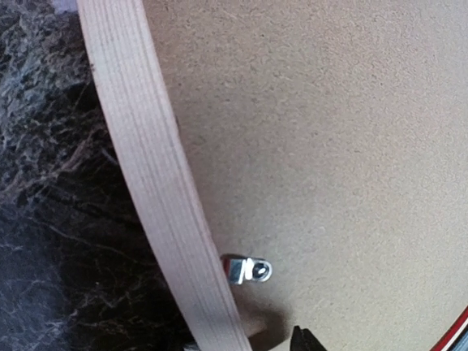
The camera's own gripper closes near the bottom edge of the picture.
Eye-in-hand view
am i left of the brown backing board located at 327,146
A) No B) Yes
B) Yes
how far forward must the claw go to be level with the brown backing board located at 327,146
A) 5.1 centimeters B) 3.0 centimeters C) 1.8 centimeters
B) 3.0 centimeters
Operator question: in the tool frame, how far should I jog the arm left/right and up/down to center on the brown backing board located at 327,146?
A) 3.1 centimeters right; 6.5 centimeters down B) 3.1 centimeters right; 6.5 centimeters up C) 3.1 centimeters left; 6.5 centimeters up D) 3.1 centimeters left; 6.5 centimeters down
B) 3.1 centimeters right; 6.5 centimeters up
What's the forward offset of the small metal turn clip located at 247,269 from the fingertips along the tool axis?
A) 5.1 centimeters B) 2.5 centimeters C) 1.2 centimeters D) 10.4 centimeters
C) 1.2 centimeters
